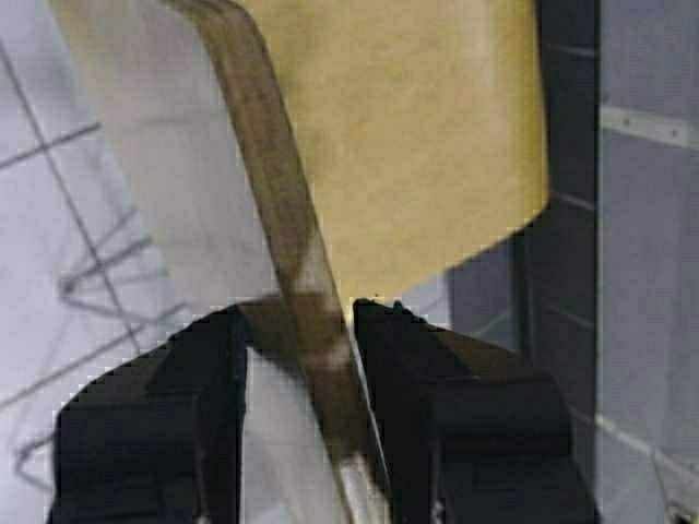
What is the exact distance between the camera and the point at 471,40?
0.60 metres

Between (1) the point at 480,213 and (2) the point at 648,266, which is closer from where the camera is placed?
(1) the point at 480,213

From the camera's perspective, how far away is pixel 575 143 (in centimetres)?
140.9

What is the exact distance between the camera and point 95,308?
100.2 centimetres

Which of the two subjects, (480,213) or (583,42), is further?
(583,42)

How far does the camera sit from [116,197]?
0.97m

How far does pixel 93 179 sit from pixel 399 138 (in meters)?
0.51

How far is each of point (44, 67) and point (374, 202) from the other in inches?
19.45

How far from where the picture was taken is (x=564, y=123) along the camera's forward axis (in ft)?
4.53

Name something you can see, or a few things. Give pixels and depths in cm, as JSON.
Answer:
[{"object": "chair", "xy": [404, 131], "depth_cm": 60.5}]

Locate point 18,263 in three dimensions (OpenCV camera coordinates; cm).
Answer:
(-42.2, -2.2, 92.4)

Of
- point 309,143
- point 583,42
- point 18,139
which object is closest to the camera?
point 309,143

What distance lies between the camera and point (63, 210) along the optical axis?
3.084ft

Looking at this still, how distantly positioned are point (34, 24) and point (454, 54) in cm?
53.2

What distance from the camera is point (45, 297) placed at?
0.96 m

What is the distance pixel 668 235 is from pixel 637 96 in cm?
32.8

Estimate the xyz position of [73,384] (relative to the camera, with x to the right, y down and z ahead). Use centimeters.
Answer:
(-38.1, 14.4, 100.2)

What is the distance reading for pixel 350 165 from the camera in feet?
1.95
